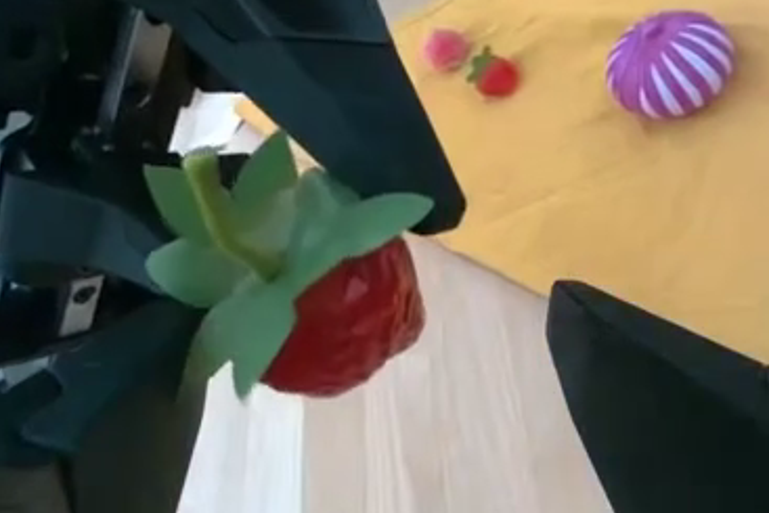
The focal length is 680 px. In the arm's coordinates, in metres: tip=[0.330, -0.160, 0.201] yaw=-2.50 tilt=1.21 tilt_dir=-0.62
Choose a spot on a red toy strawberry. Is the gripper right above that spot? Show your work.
Red toy strawberry: at (340, 302)
Where the gripper would land: (386, 316)
Gap right in the picture ≈ 0.006 m (measured in the arm's xy plane; from this camera angle, the point appears left of the landing spot)
Gap up in the picture ≈ -0.010 m (measured in the arm's xy plane; from this camera angle, the point appears above the landing spot)
Picture right, in the arm's axes = (cos(yaw), sin(yaw)) = (cos(-2.50), sin(-2.50)) = (-0.801, -0.598)
Picture up, in the arm's axes = (-sin(yaw), cos(yaw)) = (0.598, -0.801)
Move = gap right * picture right + gap up * picture up = 0.006 * (-0.801, -0.598) + (-0.010) * (0.598, -0.801) = (-0.011, 0.004) m
New position = tip + move = (0.330, -0.160) + (-0.011, 0.004) = (0.319, -0.156) m
Length of the move = sqrt((-0.011)^2 + 0.004^2) = 0.012 m
Lined up (within 0.02 m)? 0.012 < 0.02, so yes
